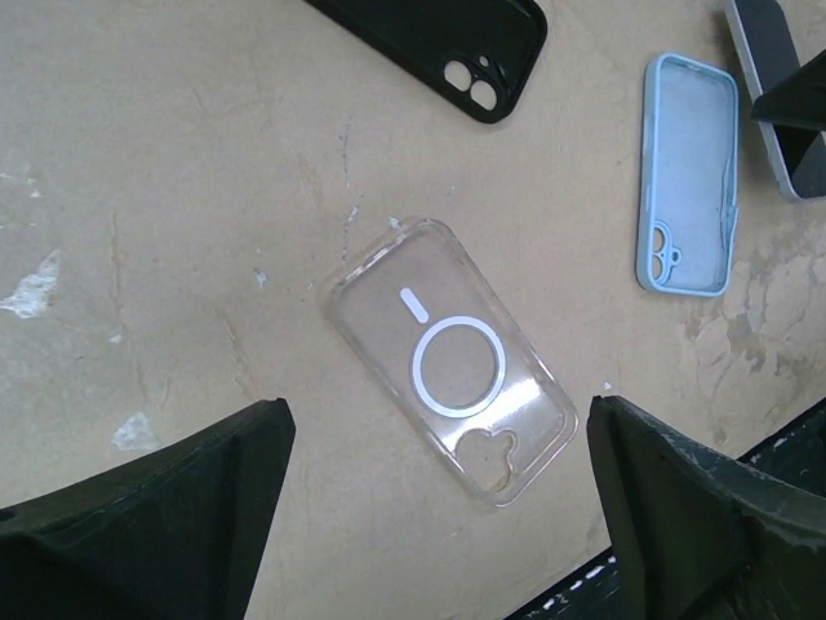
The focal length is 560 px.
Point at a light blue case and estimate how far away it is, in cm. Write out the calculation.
Location: (692, 93)
Edge pixels: (684, 294), (695, 60)
Span in pixels = √((695 - 684)² + (294 - 60)²) = 234 px
True span ≈ 15.4 cm
Depth = focal length × true span / span in pixels = 560 × 15.4 / 234 = 36.9 cm
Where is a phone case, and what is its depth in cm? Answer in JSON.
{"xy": [429, 32], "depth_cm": 28.5}
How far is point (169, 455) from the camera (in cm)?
9.9
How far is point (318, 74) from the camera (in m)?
0.27
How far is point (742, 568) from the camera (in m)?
0.07
